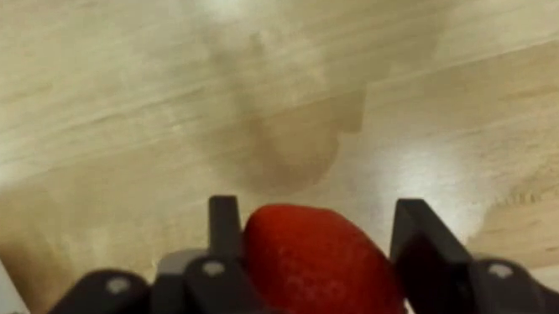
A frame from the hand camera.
distance from the point at (225, 136) to the point at (80, 63), in centimeters? Round it.
5 cm
distance from the point at (501, 212) to the point at (530, 107), in centimeters? Round it.
4 cm
distance from the point at (111, 28) to the point at (8, 306), in centimeters? Round it.
11 cm
Range to the point at (111, 28), in centimeters? Round it.
19 cm
